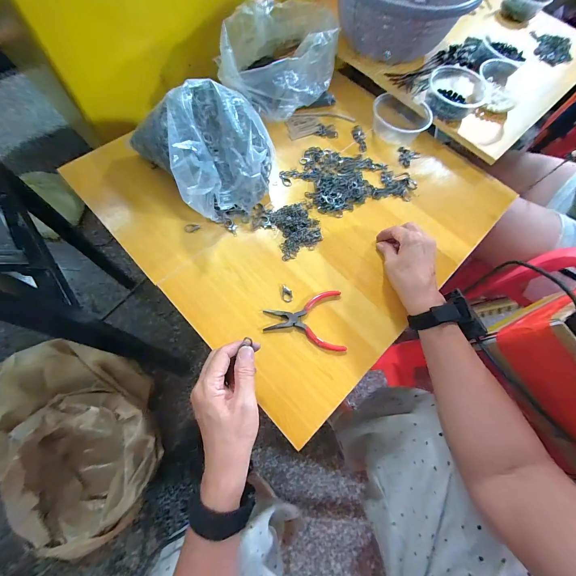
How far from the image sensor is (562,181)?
66.9 centimetres

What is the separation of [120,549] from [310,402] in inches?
29.09

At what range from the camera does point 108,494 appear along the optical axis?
25.55 inches

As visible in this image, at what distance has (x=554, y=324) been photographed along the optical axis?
0.269 m

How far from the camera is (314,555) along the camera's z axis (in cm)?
67.6

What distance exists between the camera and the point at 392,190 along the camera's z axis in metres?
0.489

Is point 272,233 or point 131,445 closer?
point 272,233

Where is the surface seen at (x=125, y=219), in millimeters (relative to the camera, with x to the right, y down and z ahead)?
(-255, -108, 424)

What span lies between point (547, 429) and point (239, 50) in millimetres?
770

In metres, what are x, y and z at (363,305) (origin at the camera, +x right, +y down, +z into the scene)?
(0.113, 0.026, 0.403)

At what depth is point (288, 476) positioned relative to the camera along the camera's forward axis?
0.734 m

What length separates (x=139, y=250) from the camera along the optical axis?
1.336ft

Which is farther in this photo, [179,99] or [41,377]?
[41,377]

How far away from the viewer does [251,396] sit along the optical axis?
0.272 meters

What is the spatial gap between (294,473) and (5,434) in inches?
27.71

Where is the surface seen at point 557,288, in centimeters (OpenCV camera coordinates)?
(54.3, 0.1, 54.5)

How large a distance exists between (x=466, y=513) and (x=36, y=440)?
822 millimetres

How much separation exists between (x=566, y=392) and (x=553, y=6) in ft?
6.058

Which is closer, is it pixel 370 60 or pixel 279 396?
pixel 279 396

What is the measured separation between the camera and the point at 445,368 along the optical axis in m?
0.331

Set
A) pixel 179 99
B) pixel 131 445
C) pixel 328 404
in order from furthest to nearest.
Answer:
1. pixel 131 445
2. pixel 179 99
3. pixel 328 404

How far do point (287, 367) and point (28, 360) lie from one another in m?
0.717

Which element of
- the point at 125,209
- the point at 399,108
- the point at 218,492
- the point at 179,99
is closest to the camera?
the point at 218,492
